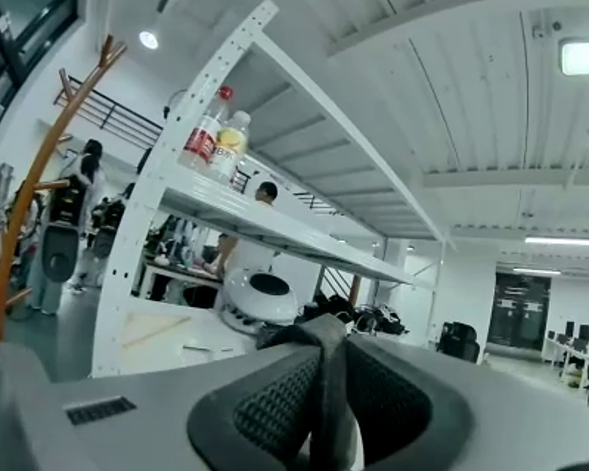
### how far is pixel (412, 406) from pixel (465, 386) in real life
No need to be exact. Reply in plain English.
The distance separating pixel (465, 386) and pixel (412, 406) is roughly 2cm.

### Find the distance between pixel (411, 392) and the camera. No need to be exact. Reply in plain English.
Seen from the camera, pixel (411, 392) lies at a depth of 6cm.

### Pixel (411, 384): less than 3cm from camera? True or false?
False

### What's the depth to pixel (412, 406)? No need to be exact. Reply in plain English.
Measured from the camera, pixel (412, 406) is 6cm away.

### What's the range from the camera to pixel (380, 378)? No need to be exact. Reply in plain English.
The camera sees pixel (380, 378) at a depth of 8cm.

### In three-dimensional space, how far apart are pixel (380, 378) and pixel (411, 384)? No need to be exact. Reply in plain English.
As the crow flies, pixel (380, 378) to pixel (411, 384) is 2cm.

### How far away does pixel (406, 396) sit from the point where this was shot? No need to be exact. Reply in plain English.
The depth at pixel (406, 396) is 6cm.

